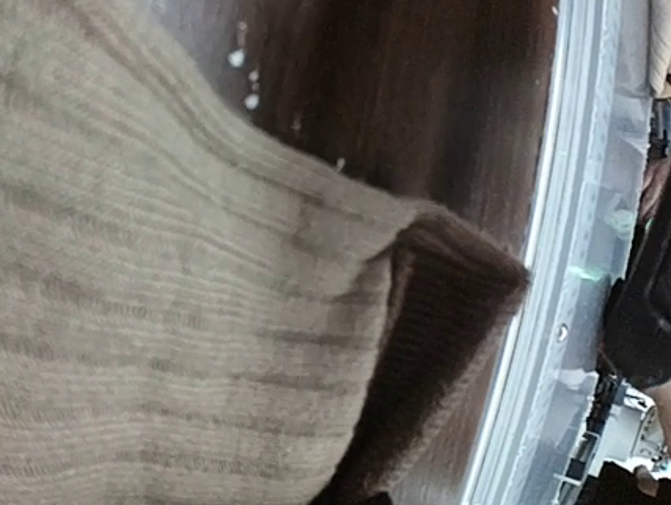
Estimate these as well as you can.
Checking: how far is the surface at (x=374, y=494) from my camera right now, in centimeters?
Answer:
Approximately 8.8 cm.
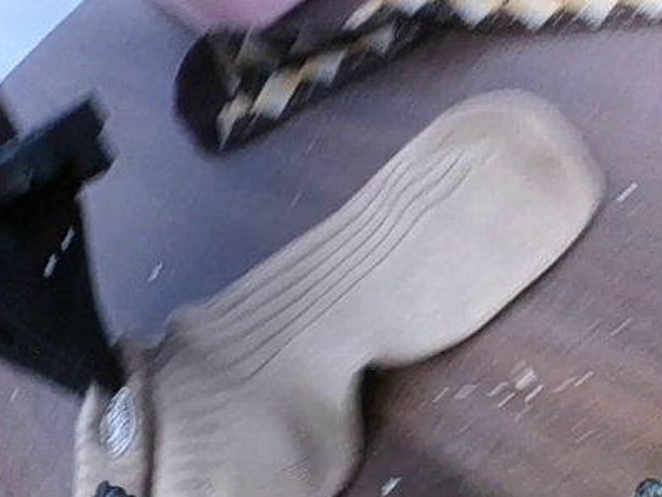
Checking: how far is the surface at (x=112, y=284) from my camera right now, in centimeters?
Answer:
Approximately 26.5 cm.
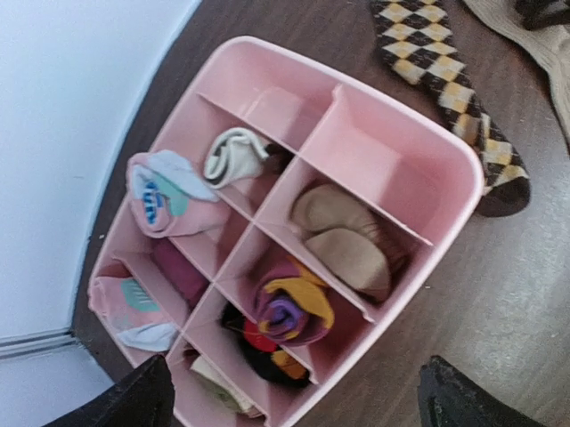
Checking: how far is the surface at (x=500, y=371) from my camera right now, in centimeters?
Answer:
Approximately 20.4 cm.
